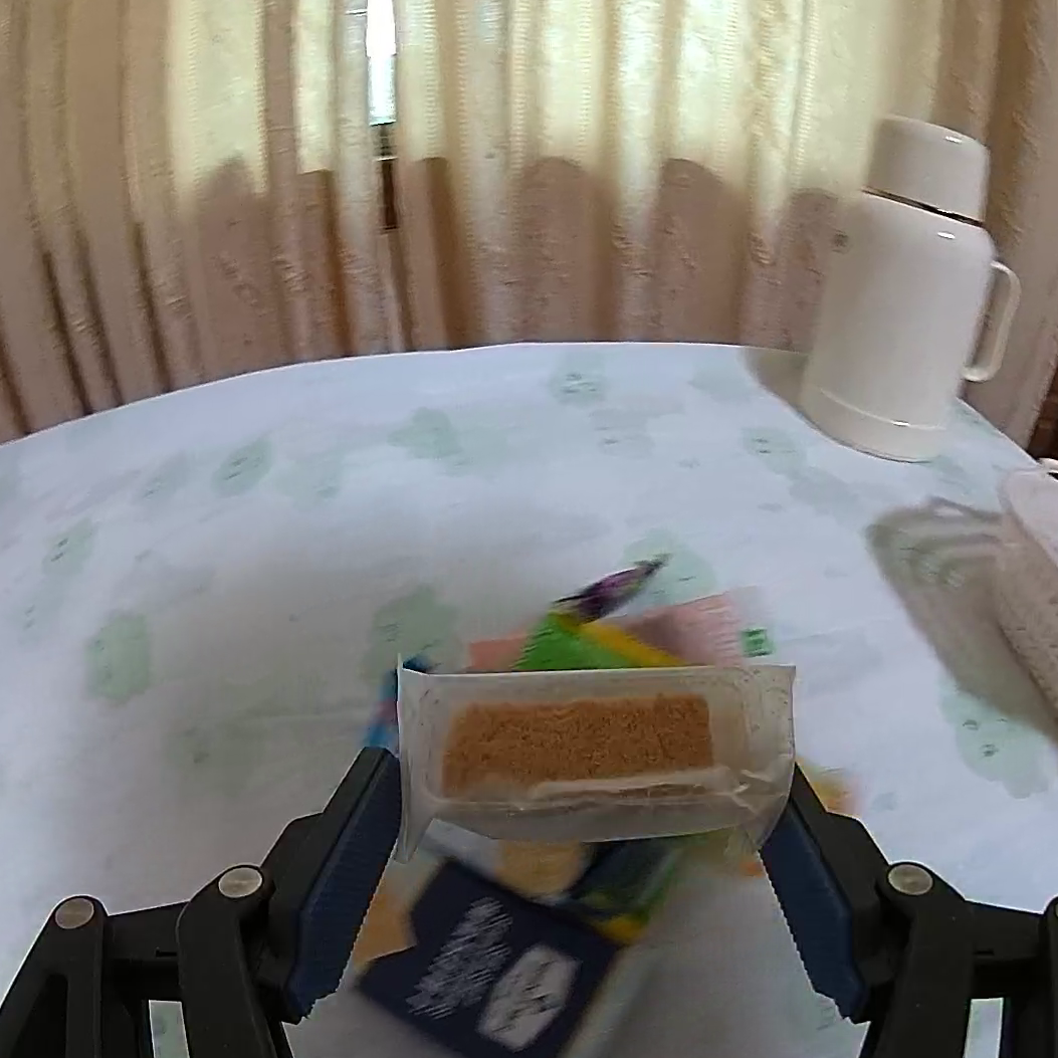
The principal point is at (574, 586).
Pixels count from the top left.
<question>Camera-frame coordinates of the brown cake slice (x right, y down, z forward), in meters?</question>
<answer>[0.003, 0.026, 0.103]</answer>
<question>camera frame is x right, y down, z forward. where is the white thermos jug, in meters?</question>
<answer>[0.220, -0.196, 0.327]</answer>
